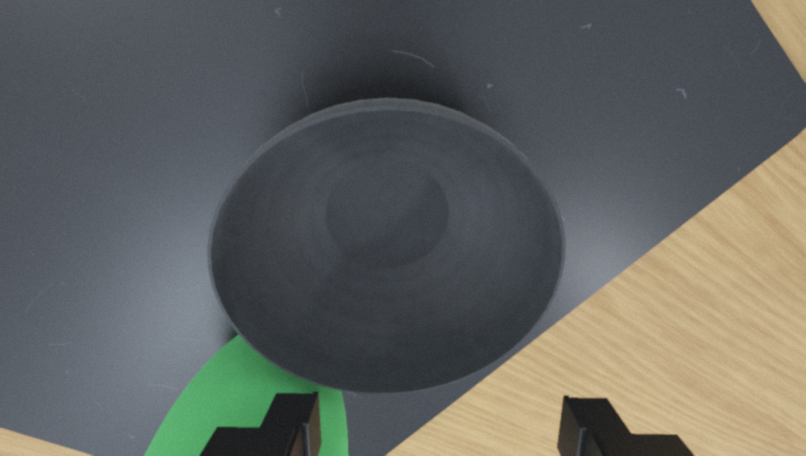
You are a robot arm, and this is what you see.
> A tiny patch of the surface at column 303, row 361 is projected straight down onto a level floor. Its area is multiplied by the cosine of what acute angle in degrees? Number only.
84
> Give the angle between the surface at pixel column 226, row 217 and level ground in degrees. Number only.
80
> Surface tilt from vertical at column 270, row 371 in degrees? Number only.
9
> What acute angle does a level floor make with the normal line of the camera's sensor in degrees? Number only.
59
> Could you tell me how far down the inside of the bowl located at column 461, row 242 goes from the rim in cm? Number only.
4.4
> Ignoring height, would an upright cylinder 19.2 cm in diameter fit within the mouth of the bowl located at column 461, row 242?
no
